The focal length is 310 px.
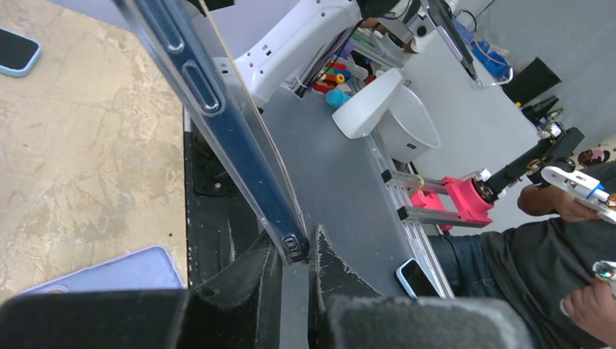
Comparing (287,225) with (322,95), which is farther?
(322,95)

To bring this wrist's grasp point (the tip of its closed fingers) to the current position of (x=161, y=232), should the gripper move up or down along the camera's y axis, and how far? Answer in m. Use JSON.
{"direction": "down", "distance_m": 0.051}

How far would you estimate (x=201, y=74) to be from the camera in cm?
8.5

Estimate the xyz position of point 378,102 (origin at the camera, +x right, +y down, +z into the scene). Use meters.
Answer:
(0.165, -0.189, 0.789)

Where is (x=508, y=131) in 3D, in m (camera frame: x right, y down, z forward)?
(1.477, -0.346, 2.332)

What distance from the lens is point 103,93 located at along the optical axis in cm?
49.4

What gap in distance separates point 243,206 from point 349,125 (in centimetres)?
42.4

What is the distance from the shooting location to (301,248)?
0.397 ft

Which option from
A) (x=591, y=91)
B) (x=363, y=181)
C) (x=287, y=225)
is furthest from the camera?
(x=591, y=91)

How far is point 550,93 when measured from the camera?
7.419ft

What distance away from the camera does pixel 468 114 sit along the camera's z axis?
2560 mm

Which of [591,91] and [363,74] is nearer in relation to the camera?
[363,74]

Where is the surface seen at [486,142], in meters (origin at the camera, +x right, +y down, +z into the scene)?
(1.367, -0.270, 2.443)

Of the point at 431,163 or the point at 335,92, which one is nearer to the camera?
the point at 335,92

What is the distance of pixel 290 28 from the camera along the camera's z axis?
407 millimetres

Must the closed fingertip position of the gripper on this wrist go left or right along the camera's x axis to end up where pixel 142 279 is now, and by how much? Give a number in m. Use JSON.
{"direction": "left", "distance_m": 0.198}

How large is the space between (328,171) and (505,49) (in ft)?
8.625

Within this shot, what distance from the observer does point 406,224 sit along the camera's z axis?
0.777 metres

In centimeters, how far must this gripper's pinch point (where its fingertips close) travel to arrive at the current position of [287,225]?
3.4

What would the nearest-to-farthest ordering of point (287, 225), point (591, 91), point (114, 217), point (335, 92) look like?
point (287, 225)
point (114, 217)
point (335, 92)
point (591, 91)

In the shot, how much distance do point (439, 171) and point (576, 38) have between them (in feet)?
4.315

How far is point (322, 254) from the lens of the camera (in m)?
0.101

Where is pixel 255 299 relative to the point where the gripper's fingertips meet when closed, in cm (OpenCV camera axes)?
(-0.5, 0.3, -8.0)

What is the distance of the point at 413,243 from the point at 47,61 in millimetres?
779

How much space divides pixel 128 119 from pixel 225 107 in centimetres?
48.8

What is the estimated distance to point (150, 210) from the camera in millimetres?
431

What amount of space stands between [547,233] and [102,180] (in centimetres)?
105.8
